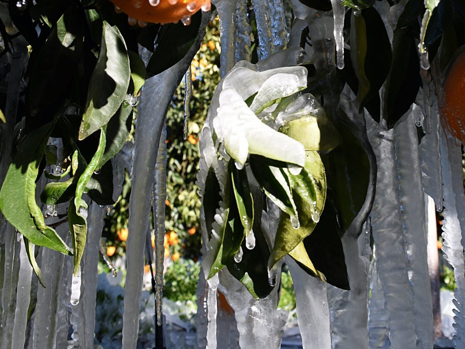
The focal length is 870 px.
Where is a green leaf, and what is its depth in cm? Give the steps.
Pixel: (83, 207)
Edges: (74, 274), (102, 130)
Apparent size = √((102 − 74)² + (274 − 130)²) = 147 px
Actual size ≈ 8.3 cm
Depth = focal length × actual size / apparent size = 870 × 8.3 / 147 = 49.1 cm
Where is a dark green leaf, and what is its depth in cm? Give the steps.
Pixel: (26, 193)
Edges: (24, 138), (33, 243)
Apparent size = √((33 − 24)² + (243 − 138)²) = 105 px
Actual size ≈ 5.8 cm
Depth = focal length × actual size / apparent size = 870 × 5.8 / 105 = 48.1 cm
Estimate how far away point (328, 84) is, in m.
0.588
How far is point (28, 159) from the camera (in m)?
0.500
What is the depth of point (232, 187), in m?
0.513
